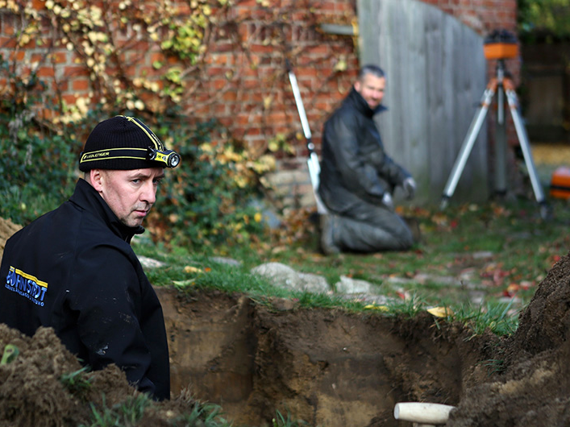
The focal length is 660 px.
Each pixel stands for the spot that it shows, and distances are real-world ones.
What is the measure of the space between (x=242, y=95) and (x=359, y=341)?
4.43 m

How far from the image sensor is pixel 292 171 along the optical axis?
759cm

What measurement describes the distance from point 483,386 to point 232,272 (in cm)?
218

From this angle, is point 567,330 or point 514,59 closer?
point 567,330

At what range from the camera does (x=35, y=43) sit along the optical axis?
18.8ft

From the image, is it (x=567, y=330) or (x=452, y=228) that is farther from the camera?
(x=452, y=228)

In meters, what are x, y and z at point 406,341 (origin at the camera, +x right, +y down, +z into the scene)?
(0.58, 0.61, 3.17)

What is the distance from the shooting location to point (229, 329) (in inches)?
139

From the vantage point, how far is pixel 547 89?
1848 centimetres

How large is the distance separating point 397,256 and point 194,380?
11.2 feet

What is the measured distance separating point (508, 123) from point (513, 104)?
1159 mm

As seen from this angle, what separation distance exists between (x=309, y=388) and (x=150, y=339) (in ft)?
3.53

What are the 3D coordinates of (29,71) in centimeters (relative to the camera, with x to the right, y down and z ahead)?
(-220, -122, 567)

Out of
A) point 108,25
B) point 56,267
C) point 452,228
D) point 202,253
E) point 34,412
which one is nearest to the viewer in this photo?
point 34,412

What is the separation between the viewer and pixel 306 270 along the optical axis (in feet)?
16.4

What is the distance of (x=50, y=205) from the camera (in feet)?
16.0

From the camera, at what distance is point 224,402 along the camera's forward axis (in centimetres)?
350

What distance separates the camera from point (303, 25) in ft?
24.7

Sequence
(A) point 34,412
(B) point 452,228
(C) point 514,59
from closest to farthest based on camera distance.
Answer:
(A) point 34,412 < (B) point 452,228 < (C) point 514,59

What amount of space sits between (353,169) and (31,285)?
4714mm

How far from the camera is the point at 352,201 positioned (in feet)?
22.2

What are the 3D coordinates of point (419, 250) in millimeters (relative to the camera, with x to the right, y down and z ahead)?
(1360, 371, 6691)

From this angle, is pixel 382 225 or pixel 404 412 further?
pixel 382 225
